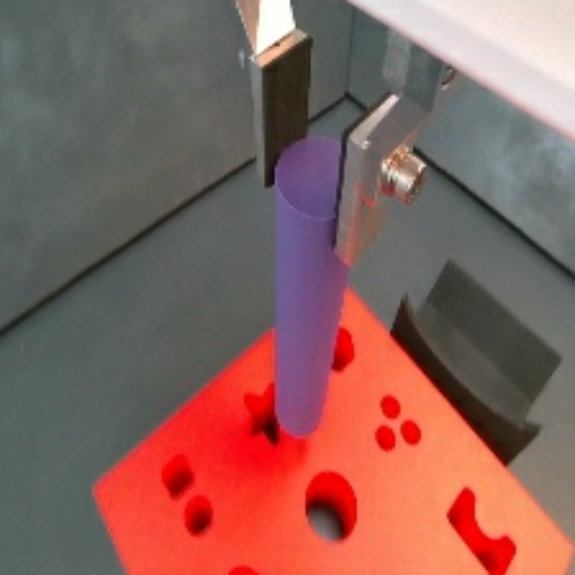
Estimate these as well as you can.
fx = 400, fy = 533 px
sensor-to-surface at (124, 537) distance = 25 centimeters.
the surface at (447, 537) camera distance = 27 centimeters.
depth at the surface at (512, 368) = 38 centimeters.
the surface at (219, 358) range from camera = 38 centimeters.
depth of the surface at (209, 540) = 26 centimeters.
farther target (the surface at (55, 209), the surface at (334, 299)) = The surface at (55, 209).
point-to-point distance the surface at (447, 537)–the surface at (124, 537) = 21 centimeters.
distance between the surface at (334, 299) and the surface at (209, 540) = 15 centimeters.
